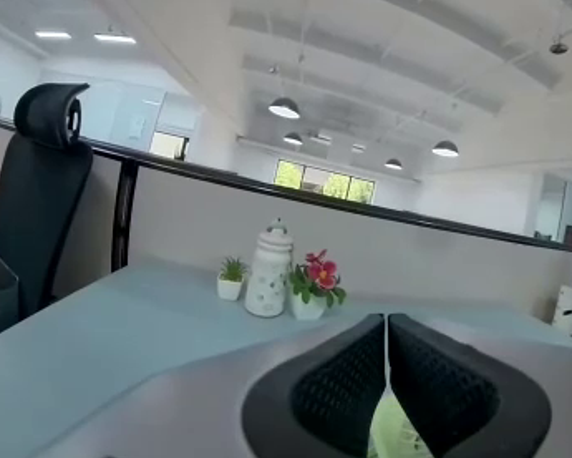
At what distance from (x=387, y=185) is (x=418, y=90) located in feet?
7.95

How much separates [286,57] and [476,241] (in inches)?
192.13

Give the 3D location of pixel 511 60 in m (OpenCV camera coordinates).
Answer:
(3.025, -2.426, 2.050)

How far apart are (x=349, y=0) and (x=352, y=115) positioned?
10.635 feet

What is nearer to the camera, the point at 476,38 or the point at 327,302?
the point at 327,302

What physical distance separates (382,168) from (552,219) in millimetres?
4018

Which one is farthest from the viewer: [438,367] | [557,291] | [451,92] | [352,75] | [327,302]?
[352,75]

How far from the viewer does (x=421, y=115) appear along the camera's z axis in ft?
14.88

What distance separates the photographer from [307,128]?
598.0 cm

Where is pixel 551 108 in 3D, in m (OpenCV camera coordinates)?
(4.252, -1.972, 2.251)

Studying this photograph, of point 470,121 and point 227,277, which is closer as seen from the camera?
point 227,277

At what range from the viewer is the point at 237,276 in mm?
582

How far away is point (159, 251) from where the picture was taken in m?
0.71

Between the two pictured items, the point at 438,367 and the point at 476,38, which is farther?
the point at 476,38

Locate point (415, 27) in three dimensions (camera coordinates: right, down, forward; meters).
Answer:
(1.597, -2.860, 2.492)

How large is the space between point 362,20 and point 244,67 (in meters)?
2.70

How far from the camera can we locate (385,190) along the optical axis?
565.2 cm

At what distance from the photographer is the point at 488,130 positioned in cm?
375.3

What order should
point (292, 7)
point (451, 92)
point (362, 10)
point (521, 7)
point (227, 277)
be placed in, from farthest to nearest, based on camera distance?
1. point (451, 92)
2. point (292, 7)
3. point (362, 10)
4. point (521, 7)
5. point (227, 277)

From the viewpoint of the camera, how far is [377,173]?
566.0cm

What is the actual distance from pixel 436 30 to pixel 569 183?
3818 mm

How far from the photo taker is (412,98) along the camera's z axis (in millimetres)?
4236

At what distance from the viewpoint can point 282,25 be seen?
3.45 meters
